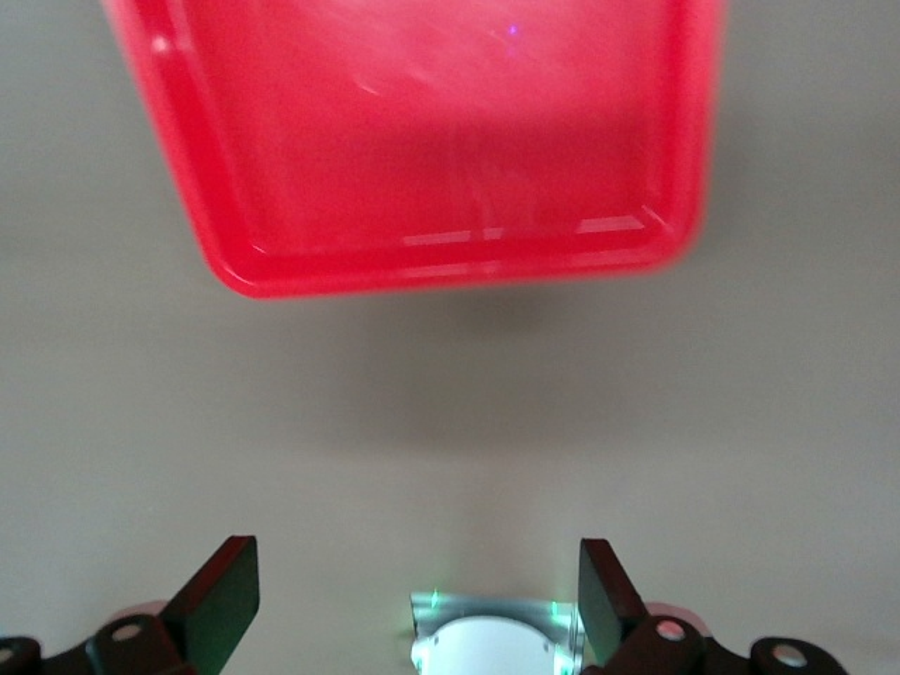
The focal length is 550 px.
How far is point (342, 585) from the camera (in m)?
0.60
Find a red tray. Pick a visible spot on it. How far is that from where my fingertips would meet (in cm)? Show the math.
Where the fingertips would meet: at (420, 549), depth ~ 16.4 cm
Red tray: at (423, 141), depth ~ 35.4 cm
Forward = object depth - fingertip depth = 35.4 - 16.4 = 19.0 cm
Right of the fingertips ~ -0.9 cm
Down from the fingertips ~ -19.4 cm
Straight-line distance = sqrt(forward**2 + right**2 + down**2) = sqrt(19.0**2 + (-0.9)**2 + (-19.4)**2) = 27.2 cm
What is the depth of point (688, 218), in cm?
33.7
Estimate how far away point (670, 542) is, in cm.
51.9
